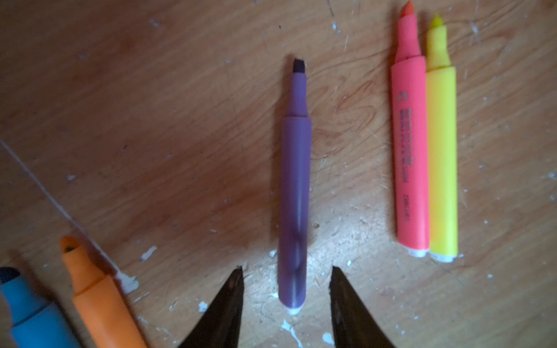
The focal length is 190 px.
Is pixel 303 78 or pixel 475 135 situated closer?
pixel 303 78

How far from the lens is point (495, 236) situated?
127 mm

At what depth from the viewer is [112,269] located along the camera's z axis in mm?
107

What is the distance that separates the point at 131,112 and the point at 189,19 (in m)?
0.052

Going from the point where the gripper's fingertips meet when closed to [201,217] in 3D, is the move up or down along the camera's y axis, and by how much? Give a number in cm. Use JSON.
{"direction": "up", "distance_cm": 2.5}

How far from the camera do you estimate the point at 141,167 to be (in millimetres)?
102

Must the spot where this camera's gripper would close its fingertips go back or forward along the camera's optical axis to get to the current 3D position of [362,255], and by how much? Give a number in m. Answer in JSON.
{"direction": "forward", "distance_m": 0.026}

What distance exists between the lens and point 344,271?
12.0 centimetres

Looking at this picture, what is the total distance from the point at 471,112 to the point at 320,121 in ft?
0.299

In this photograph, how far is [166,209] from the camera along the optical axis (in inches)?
4.16

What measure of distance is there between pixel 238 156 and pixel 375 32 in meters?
0.096

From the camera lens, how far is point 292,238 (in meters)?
0.101

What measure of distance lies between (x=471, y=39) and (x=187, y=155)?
168 mm

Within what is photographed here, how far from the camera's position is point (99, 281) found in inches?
3.92

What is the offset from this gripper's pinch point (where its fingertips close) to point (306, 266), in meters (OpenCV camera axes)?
(0.015, 0.005, 0.023)

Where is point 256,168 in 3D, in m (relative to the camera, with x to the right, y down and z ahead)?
(-0.014, 0.001, 0.107)

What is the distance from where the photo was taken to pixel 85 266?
9.8cm

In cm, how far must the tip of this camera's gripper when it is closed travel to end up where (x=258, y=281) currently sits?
2.9

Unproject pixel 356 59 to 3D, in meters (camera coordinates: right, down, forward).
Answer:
(0.039, -0.054, 0.105)

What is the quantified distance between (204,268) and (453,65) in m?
0.178

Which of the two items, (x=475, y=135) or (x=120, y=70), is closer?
(x=120, y=70)

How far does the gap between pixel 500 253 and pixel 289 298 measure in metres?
0.143

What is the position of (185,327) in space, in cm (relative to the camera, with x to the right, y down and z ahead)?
(-5.8, 8.9, 11.6)

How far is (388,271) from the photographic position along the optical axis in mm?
123
